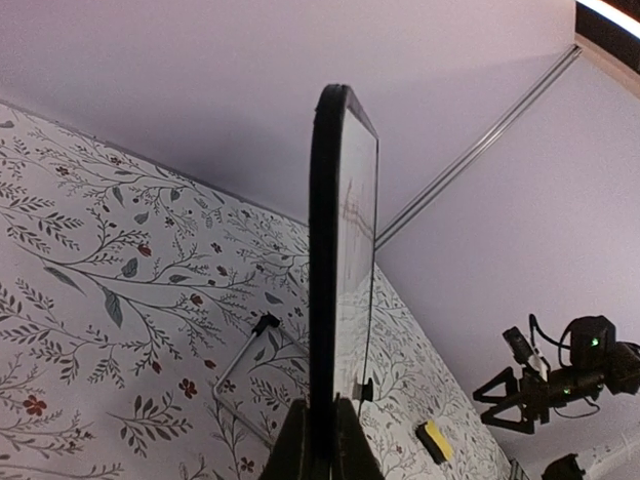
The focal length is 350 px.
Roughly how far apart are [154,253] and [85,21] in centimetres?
28.6

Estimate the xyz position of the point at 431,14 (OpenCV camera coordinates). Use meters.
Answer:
(0.195, -0.393, 0.504)

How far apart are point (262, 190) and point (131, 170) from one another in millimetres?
281

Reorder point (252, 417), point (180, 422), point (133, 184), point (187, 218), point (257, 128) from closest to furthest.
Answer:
point (180, 422) < point (252, 417) < point (133, 184) < point (187, 218) < point (257, 128)

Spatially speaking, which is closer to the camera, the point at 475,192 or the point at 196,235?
the point at 196,235

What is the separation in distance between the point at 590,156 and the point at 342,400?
0.992 m

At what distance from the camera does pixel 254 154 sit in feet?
1.882

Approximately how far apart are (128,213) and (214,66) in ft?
0.752

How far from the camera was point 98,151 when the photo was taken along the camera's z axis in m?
0.367

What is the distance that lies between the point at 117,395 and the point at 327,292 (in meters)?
0.216

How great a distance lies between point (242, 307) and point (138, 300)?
13.5cm

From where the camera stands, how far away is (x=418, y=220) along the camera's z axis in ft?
3.220

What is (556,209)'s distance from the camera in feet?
2.489

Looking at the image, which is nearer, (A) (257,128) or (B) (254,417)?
(B) (254,417)

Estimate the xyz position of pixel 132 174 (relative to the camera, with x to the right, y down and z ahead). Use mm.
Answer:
(-237, -82, 395)

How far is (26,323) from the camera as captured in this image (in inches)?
6.96

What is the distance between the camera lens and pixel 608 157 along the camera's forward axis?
68.9cm

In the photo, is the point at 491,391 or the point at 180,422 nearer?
the point at 180,422

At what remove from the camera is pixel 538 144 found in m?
0.815

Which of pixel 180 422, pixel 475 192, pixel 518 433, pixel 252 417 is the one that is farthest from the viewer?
pixel 475 192

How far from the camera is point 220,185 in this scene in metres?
0.584

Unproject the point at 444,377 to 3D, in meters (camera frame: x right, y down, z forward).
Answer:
(0.283, 0.314, 0.721)

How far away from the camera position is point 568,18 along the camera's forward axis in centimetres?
65.5
